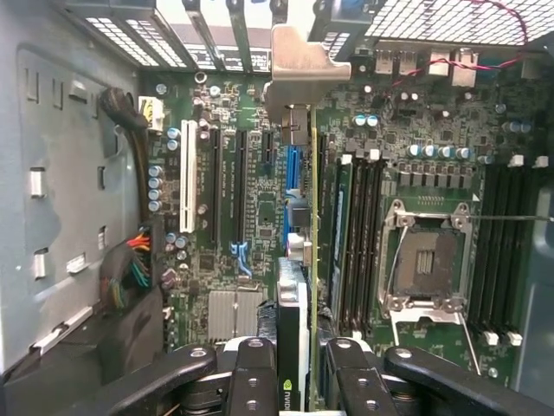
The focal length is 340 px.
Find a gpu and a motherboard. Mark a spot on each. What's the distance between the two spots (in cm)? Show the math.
Gpu: at (293, 328), depth ≈ 11.8 cm
Motherboard: at (226, 260), depth ≈ 28.3 cm
Gap across the image ≈ 4.7 cm
Depth gap = 28.3 - 11.8 = 16.5 cm
Distance = sqrt(gap across the image^2 + depth gap^2) = sqrt(4.7^2 + 16.5^2) = 17.2 cm
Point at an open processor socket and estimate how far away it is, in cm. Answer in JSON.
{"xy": [425, 260], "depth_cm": 28.7}
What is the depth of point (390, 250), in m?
0.28
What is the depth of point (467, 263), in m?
0.29
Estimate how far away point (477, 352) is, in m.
0.30
